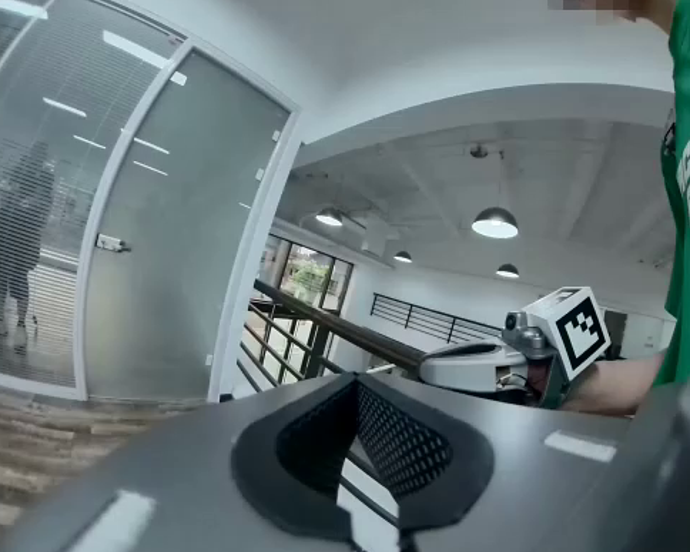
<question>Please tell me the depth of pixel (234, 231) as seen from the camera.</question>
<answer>It's roughly 1.34 m from the lens.</answer>
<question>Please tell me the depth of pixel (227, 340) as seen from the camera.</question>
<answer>It's roughly 1.39 m from the lens.</answer>
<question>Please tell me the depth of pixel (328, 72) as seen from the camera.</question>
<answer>It's roughly 1.45 m from the lens.</answer>
